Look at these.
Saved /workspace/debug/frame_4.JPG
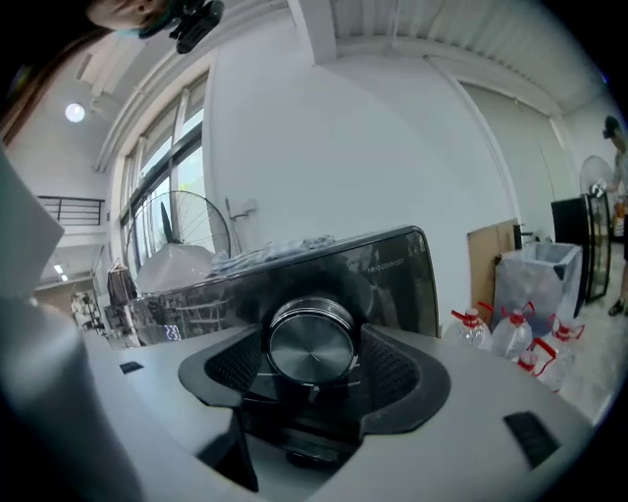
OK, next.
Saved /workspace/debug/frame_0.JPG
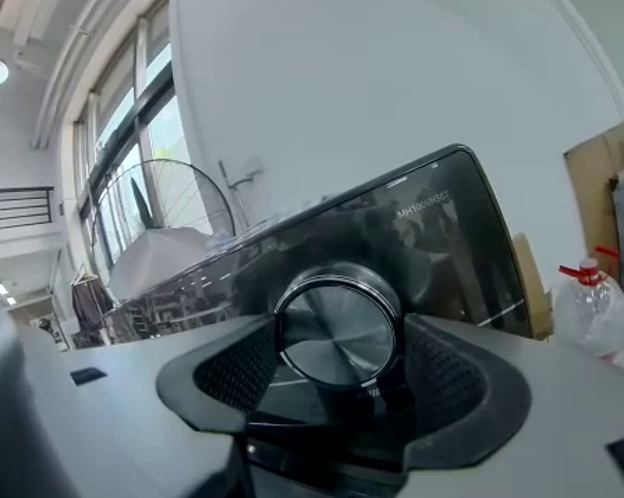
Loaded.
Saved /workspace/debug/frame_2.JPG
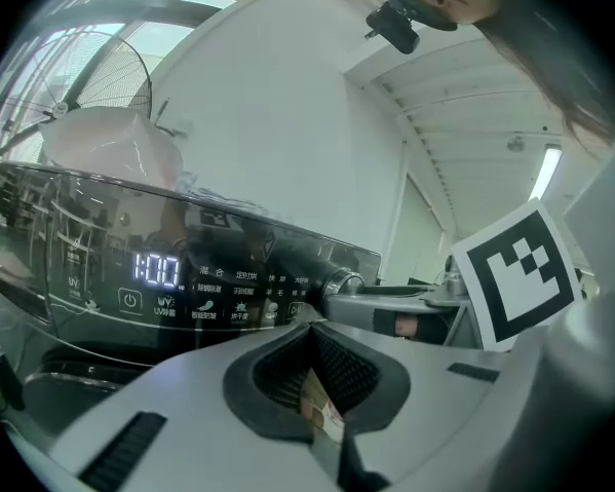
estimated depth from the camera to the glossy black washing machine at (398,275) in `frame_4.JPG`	11.1 cm
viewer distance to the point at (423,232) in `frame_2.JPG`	284.0 cm
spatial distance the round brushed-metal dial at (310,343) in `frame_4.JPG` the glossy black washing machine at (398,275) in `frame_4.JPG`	8.8 cm
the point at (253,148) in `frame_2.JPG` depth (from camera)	74.3 cm
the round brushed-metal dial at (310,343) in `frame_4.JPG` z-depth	9.9 cm
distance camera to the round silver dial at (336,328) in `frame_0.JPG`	9.6 cm
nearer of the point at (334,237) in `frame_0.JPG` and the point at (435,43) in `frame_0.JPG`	The point at (334,237) in `frame_0.JPG`
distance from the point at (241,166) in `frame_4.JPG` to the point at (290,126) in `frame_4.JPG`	42.7 cm
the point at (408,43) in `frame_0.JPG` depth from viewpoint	56.6 cm
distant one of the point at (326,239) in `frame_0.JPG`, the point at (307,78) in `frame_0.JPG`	The point at (307,78) in `frame_0.JPG`
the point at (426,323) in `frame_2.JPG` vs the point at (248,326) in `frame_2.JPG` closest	The point at (426,323) in `frame_2.JPG`
